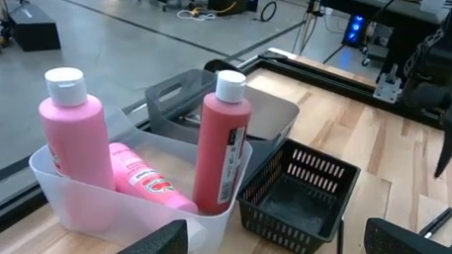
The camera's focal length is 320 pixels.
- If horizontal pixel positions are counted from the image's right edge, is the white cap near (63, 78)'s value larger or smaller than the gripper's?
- Larger
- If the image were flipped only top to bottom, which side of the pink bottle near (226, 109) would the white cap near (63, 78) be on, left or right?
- Left
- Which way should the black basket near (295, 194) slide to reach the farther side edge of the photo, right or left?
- Left
